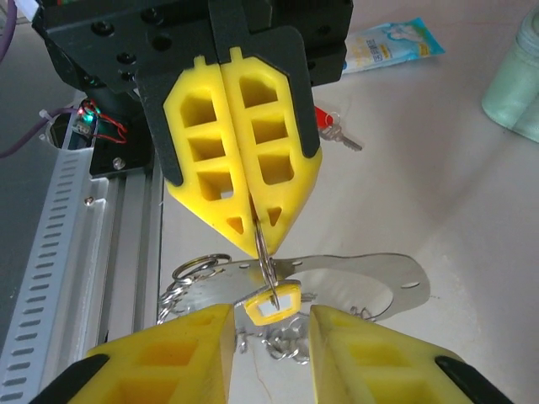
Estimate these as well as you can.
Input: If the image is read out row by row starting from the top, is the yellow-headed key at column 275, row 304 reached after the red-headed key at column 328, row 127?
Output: Yes
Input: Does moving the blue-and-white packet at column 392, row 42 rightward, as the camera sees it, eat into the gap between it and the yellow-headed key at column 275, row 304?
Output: No
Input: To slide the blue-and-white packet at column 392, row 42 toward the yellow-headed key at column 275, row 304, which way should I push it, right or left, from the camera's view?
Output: Left
